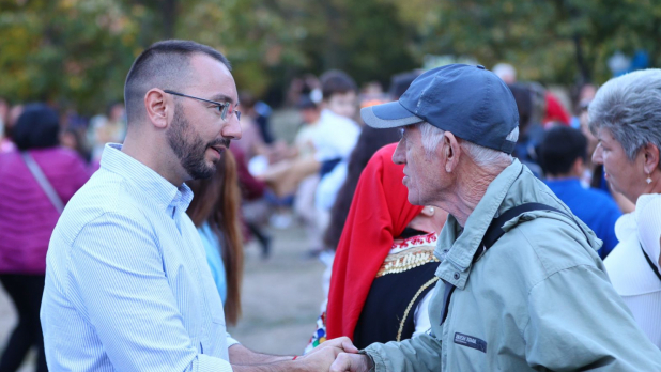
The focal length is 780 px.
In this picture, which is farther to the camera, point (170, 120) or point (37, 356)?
point (37, 356)

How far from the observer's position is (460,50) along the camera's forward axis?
43.6 ft

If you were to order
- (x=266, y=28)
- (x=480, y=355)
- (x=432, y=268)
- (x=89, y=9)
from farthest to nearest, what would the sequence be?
(x=266, y=28) > (x=89, y=9) > (x=432, y=268) > (x=480, y=355)

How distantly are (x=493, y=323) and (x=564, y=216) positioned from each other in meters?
0.35

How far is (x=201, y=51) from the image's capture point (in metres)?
2.53

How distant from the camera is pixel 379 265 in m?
2.99

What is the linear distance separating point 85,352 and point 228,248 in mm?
1906

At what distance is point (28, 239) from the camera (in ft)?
18.9

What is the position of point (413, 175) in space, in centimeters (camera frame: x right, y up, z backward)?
(25, 3, -242)

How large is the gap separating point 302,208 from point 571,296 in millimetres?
9967

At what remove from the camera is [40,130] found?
5.91m

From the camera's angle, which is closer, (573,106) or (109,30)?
(573,106)

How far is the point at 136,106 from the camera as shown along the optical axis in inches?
97.2

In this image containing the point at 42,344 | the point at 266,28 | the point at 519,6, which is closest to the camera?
the point at 42,344

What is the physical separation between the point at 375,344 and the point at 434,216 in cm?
63

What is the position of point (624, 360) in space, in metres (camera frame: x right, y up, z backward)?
(0.70, -0.41, -1.89)

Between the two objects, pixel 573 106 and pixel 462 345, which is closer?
pixel 462 345

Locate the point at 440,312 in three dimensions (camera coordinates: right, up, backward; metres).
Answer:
(0.34, -0.40, -2.47)

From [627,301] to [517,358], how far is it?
102 cm

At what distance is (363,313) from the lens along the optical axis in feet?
9.98

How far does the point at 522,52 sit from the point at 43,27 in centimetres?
1079

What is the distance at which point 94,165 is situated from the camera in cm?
1077

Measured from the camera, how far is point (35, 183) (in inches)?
234
